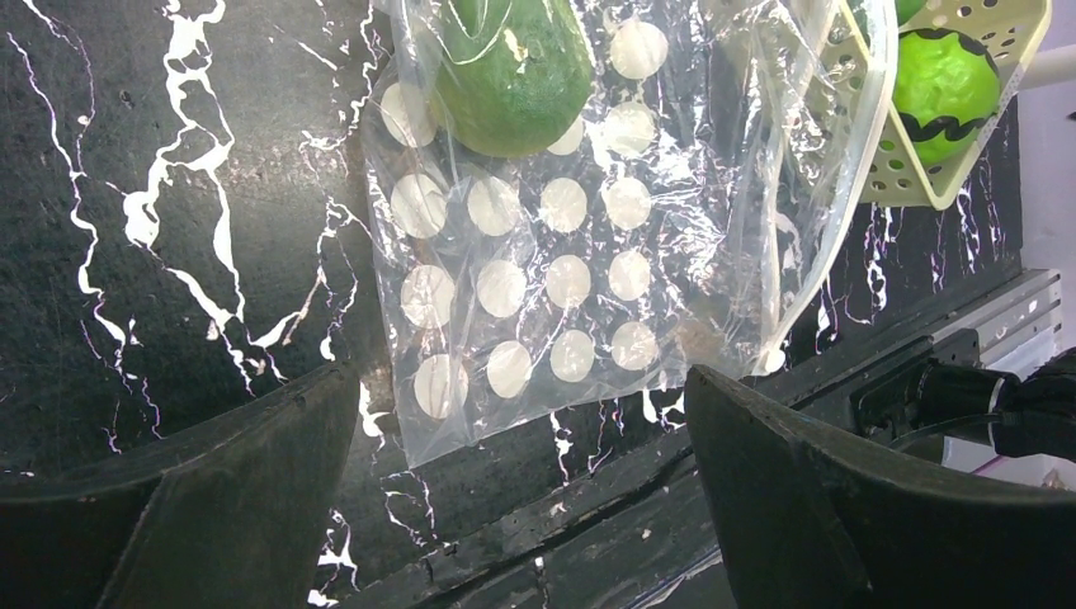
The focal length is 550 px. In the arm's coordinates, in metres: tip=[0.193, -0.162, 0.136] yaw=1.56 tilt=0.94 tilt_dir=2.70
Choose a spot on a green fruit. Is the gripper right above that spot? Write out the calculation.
Green fruit: pixel (517, 72)
Where the gripper would land: (392, 336)
Gap right in the picture ≈ 0.035 m
Gap up in the picture ≈ 0.109 m
Picture right, in the arm's axes = (cos(yaw), sin(yaw)) = (cos(1.56), sin(1.56)) = (0.011, 1.000)
Picture up, in the arm's axes = (-sin(yaw), cos(yaw)) = (-1.000, 0.011)
Move = gap right × picture right + gap up × picture up = 0.035 × (0.011, 1.000) + 0.109 × (-1.000, 0.011) = (-0.109, 0.036) m
Goal = tip + move = (0.193, -0.162) + (-0.109, 0.036) = (0.084, -0.126) m
Length of the move = √((-0.109)² + 0.036²) = 0.115 m
Lined up (within 0.02 m)? 0.115 ≥ 0.02, so no
